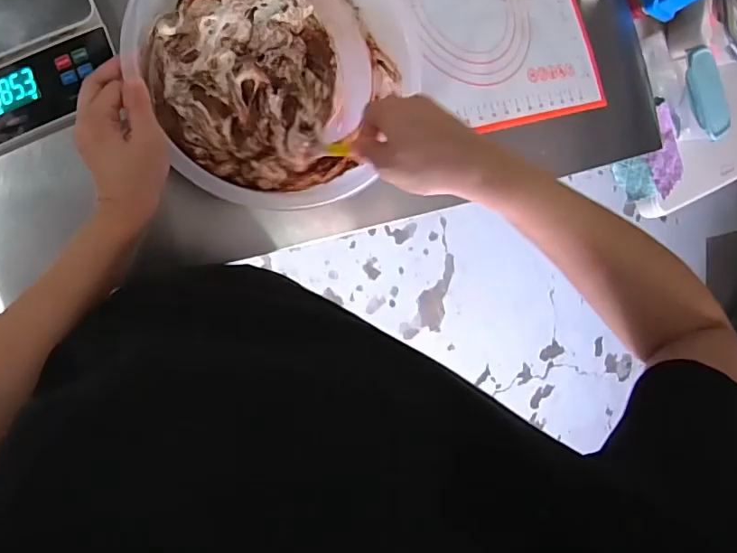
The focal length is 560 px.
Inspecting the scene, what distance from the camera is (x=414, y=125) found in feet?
1.183

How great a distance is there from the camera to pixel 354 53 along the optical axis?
49.6cm

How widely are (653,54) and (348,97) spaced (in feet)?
2.204

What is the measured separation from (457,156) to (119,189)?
0.751 feet

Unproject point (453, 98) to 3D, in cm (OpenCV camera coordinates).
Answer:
(10.2, -19.1, 59.3)

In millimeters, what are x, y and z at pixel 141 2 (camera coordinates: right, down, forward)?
(-162, -210, 358)

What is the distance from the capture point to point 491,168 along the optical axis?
1.123ft

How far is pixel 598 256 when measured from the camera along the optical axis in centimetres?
32.6

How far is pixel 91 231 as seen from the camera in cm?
33.9

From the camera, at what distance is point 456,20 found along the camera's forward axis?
0.594 meters

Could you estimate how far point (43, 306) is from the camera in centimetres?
30.9

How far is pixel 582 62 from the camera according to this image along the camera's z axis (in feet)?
2.241

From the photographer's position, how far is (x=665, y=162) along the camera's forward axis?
2.729 ft

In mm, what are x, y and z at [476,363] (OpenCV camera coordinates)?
(347, 267, 1711)
